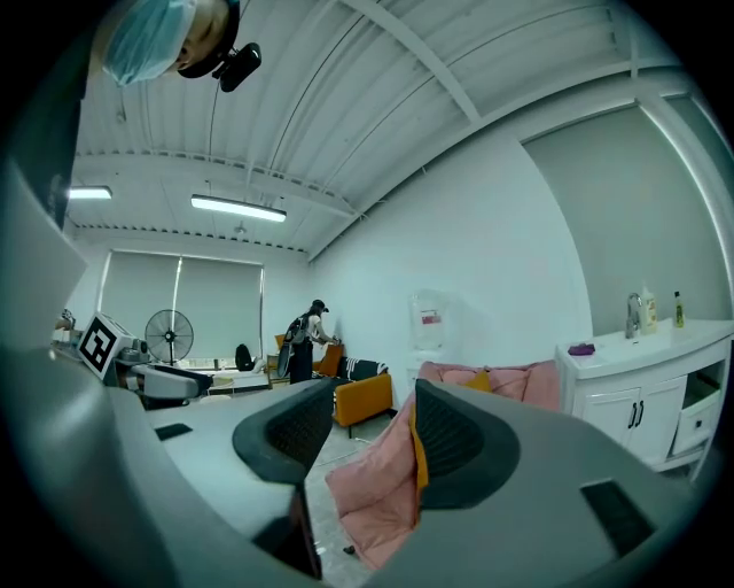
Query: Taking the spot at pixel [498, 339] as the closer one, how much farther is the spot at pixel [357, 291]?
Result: 4.7 ft
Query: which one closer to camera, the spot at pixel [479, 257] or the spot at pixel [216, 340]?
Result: The spot at pixel [479, 257]
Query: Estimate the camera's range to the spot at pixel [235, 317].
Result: 9.6 ft
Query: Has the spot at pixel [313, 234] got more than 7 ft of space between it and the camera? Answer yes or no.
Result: Yes
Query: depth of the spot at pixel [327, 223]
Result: 9.6 ft
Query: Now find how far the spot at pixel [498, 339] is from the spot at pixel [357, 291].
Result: 6.1 ft
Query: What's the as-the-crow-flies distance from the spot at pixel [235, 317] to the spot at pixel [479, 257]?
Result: 13.1 ft
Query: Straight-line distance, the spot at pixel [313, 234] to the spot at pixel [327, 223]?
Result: 1.7 ft
